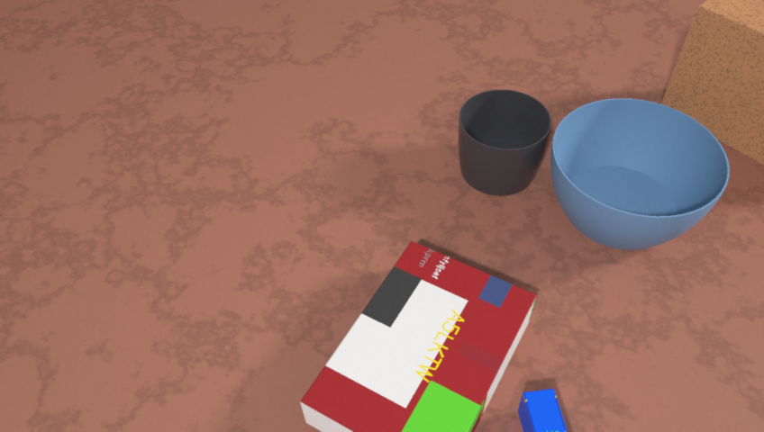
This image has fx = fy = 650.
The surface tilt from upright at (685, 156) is 16°.
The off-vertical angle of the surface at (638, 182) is 90°.
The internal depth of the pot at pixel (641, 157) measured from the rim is 5.2 cm.
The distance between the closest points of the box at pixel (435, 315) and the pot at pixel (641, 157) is 6.8 cm.
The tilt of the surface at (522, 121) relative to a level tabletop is 86°.
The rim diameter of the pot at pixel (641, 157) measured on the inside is 11.0 cm.
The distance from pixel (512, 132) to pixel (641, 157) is 9.8 cm.
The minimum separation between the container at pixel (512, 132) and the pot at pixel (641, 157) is 0.4 cm.
